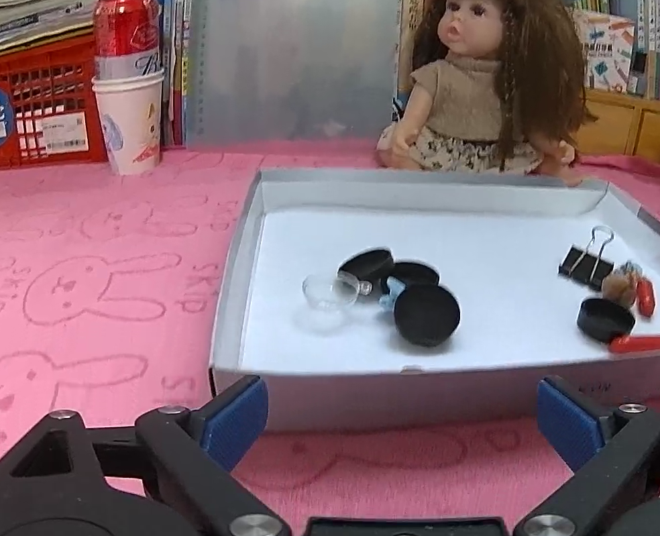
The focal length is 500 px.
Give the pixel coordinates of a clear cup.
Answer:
[331, 298]

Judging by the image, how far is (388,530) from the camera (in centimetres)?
6.1

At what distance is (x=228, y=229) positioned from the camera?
0.37m

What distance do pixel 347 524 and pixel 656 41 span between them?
686mm

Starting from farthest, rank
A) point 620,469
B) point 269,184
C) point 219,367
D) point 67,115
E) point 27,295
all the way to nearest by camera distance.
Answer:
point 67,115
point 269,184
point 27,295
point 219,367
point 620,469

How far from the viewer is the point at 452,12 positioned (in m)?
0.42

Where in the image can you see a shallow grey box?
(247, 268)

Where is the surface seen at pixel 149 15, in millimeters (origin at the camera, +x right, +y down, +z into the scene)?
(-179, -234, 412)

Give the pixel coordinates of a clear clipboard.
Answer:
[301,13]

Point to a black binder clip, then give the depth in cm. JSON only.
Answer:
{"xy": [586, 265], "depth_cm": 30.5}

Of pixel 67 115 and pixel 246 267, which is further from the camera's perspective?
pixel 67 115

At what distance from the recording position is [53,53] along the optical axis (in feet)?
1.51

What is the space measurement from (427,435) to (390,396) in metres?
0.03

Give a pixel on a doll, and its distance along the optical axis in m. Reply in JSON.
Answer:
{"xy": [482, 74], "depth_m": 0.437}

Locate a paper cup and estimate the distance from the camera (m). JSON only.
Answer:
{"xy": [130, 107], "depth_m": 0.447}

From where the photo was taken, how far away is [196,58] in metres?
0.51

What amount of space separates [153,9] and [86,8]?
9.1cm

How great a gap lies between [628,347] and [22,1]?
25.21 inches

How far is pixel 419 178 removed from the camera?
0.39 metres

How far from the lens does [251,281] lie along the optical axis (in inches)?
11.82

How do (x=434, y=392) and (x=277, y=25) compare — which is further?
(x=277, y=25)

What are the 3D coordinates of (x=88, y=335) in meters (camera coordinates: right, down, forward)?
(-0.137, 0.037, 0.256)

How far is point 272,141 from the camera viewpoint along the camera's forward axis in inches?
21.31
